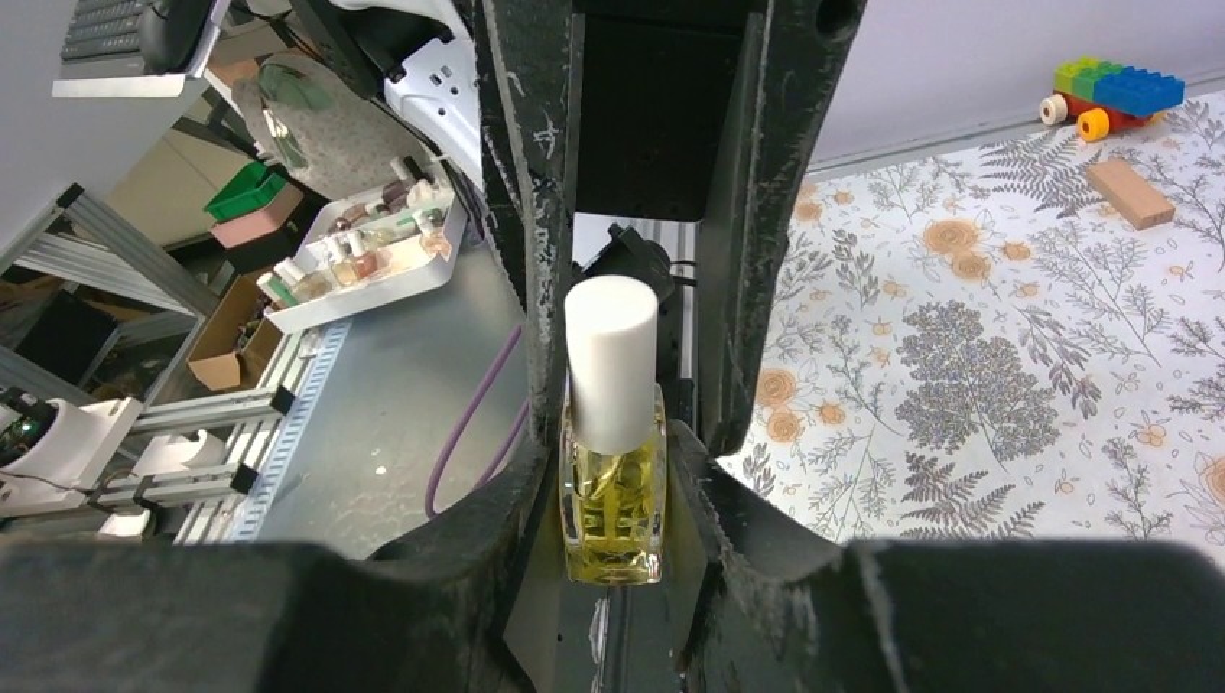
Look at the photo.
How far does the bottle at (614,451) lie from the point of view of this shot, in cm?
Approx. 11.6 cm.
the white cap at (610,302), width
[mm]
Approx. 15 mm.
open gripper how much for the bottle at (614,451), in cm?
Approx. 2.0 cm.
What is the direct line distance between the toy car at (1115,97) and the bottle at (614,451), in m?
Approx. 0.660 m.
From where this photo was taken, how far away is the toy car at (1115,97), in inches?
Approx. 21.4 in.
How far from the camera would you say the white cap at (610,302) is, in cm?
Approx. 10.2 cm.
